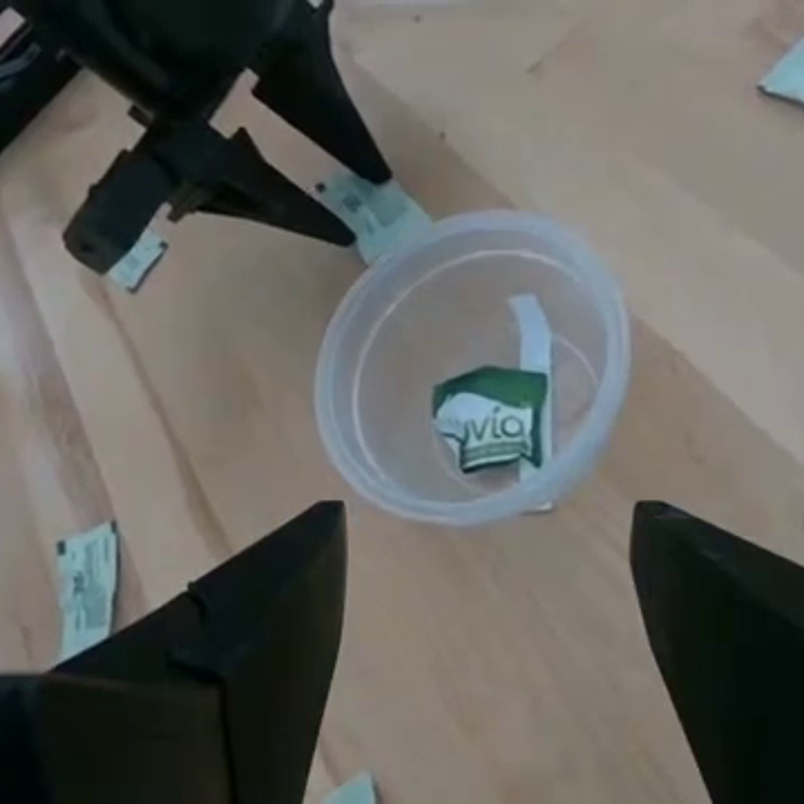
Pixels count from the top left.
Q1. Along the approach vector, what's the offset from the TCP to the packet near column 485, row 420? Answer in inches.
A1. 6 inches

